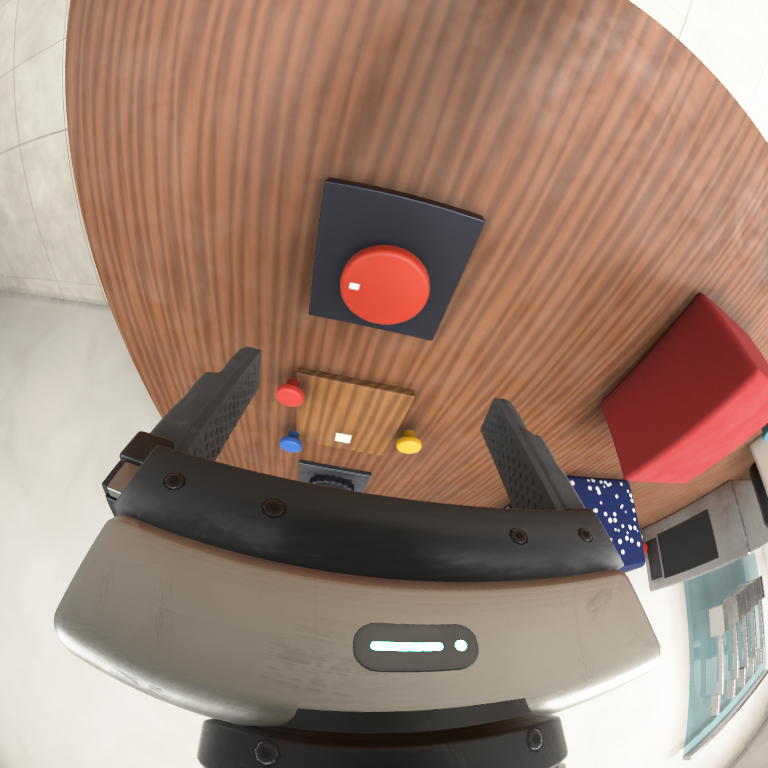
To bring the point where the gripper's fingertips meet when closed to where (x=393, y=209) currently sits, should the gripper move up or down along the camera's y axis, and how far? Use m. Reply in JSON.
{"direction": "up", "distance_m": 0.139}

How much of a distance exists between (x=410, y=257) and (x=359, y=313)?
67 millimetres

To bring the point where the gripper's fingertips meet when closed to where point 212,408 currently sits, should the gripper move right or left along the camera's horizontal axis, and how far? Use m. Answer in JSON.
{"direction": "left", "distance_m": 0.052}

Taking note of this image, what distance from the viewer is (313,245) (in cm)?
27.4

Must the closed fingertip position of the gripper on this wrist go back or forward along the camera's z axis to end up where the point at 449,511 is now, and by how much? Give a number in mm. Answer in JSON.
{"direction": "back", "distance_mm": 87}

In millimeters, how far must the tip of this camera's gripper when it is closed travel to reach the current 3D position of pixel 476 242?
185

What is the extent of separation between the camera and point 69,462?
883mm

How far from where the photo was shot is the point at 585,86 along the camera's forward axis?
138 mm

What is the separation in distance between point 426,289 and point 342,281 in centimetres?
6.6

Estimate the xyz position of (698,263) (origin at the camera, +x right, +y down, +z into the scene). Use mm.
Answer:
(338, -130, 223)

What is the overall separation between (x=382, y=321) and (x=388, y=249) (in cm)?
6.7

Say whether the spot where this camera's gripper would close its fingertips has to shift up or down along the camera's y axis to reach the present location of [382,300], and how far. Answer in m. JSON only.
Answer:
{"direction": "up", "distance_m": 0.071}

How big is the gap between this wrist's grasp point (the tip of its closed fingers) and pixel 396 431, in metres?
0.332

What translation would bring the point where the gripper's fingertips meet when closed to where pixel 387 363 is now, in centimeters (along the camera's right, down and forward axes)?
(0.7, -2.8, 23.4)

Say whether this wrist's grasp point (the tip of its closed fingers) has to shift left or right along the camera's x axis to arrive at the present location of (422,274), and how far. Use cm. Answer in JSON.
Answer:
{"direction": "right", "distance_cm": 3.2}

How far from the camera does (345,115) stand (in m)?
0.184

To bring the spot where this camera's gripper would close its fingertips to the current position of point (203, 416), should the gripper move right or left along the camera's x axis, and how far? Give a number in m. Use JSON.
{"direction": "left", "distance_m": 0.053}

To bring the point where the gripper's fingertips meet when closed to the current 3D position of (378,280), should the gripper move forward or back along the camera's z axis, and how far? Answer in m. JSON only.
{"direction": "forward", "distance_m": 0.094}

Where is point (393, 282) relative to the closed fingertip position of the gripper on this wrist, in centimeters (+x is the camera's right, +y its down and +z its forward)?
(1.0, -8.2, 9.5)

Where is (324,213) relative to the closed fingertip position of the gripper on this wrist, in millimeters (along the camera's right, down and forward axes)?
(-45, -140, 85)
